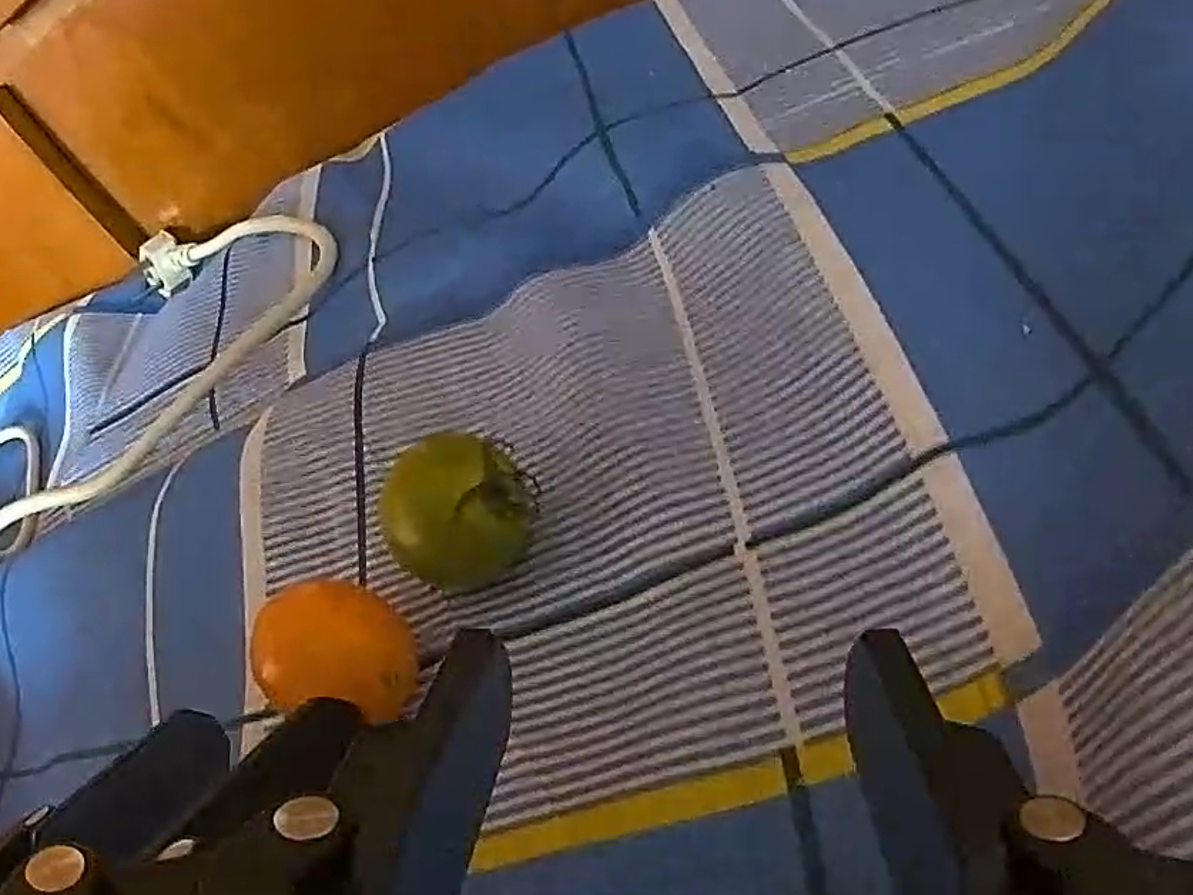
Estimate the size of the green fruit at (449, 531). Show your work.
True size ≈ 3.2 cm
Endpoints: (432, 584), (481, 438)
Size in pixels = sqrt((481 - 432)^2 + (584 - 438)^2) = 154 px
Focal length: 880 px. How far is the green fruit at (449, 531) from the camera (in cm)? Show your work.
Depth = focal length * true size / size in pixels = 880 * 3.2 / 154 = 18.3 cm
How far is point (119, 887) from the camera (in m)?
0.064
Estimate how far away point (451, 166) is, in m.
0.308
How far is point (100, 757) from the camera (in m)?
0.203
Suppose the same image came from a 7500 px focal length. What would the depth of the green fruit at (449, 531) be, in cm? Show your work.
Depth = focal length * true size / size in pixels = 7500 * 3.2 / 154 = 155.8 cm
